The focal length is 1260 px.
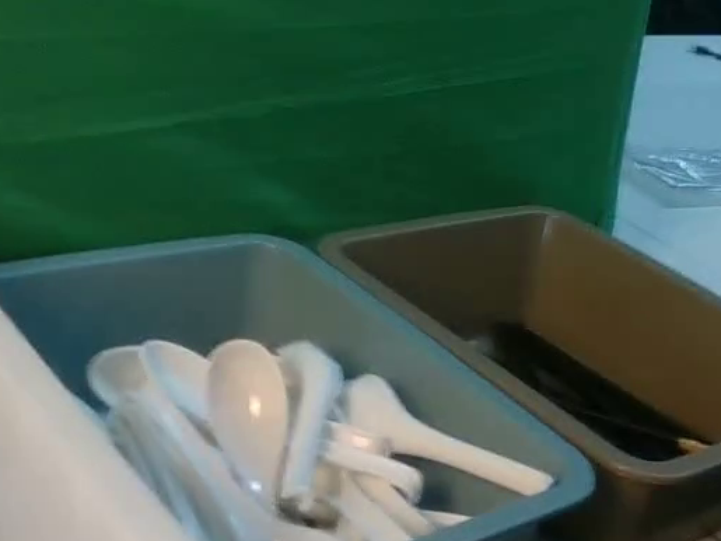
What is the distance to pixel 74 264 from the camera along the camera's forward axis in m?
0.73

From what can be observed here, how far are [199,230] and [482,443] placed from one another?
0.23 meters

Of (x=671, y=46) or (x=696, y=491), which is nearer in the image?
(x=696, y=491)

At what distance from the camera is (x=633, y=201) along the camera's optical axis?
1.27 metres

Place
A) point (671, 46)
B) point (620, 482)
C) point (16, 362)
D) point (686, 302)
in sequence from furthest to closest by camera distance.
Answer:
point (671, 46), point (686, 302), point (620, 482), point (16, 362)

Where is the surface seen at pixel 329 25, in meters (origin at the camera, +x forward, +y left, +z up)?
(0.783, 0.019, 0.151)

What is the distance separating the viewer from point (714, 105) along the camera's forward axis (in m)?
1.65

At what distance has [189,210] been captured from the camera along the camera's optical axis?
78.3 cm

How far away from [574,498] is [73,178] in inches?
13.17

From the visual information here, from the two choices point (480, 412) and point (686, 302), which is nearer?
point (480, 412)

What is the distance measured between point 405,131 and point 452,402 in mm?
234

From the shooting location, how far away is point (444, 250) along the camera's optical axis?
2.864 feet

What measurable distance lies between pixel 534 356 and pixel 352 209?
0.17 metres

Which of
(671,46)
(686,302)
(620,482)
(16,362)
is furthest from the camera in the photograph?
(671,46)

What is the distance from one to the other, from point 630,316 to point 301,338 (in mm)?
253

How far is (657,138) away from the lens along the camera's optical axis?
1476 mm

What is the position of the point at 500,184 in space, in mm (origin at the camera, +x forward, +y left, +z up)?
(920, -102, 63)

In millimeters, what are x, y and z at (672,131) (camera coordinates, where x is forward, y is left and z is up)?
(1509, -380, 170)

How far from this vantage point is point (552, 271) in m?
0.94

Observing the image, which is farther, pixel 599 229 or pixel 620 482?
pixel 599 229

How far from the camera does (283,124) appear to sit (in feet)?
2.61

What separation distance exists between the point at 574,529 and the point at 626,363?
0.714ft

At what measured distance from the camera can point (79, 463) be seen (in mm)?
472
